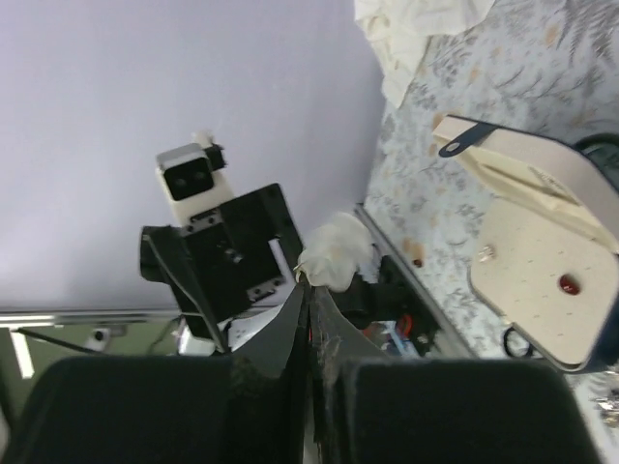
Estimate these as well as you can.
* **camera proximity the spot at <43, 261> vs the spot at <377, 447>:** the spot at <377, 447>
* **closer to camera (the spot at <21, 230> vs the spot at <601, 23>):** the spot at <601, 23>
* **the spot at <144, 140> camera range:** 72 centimeters
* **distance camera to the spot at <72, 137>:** 69 centimeters
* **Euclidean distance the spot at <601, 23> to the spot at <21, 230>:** 95 centimeters
